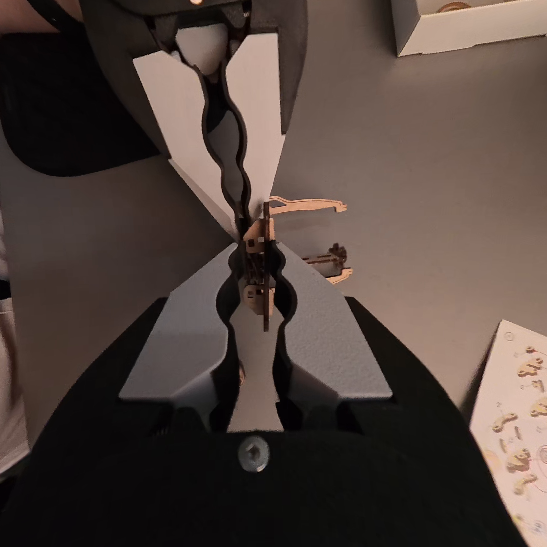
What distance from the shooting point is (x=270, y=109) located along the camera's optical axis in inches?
5.03

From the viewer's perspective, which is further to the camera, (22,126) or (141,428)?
(22,126)

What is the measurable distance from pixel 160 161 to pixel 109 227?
0.226 ft

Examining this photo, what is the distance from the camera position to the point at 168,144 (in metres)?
0.126

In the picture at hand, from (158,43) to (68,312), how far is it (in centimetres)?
20.4

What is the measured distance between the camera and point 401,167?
212 mm

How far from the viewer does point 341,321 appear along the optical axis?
0.284ft

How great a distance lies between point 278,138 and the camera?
0.135m

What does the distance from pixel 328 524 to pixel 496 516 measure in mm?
30

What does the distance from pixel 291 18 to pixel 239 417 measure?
245 mm

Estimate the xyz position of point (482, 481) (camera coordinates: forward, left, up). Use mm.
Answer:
(53, -39, -39)

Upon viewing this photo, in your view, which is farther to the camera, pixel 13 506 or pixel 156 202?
pixel 156 202

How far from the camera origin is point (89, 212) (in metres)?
0.210

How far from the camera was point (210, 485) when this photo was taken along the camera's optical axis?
0.152ft

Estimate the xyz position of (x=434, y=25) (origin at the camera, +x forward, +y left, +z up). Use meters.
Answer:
(0.186, -0.109, 0.171)

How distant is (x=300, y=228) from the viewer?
21.2 cm

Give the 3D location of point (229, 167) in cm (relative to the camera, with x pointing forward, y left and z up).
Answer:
(21.2, 3.7, 8.6)

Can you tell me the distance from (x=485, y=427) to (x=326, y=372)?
0.207 meters

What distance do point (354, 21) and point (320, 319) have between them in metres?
0.254

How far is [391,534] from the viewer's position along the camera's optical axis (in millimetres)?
43
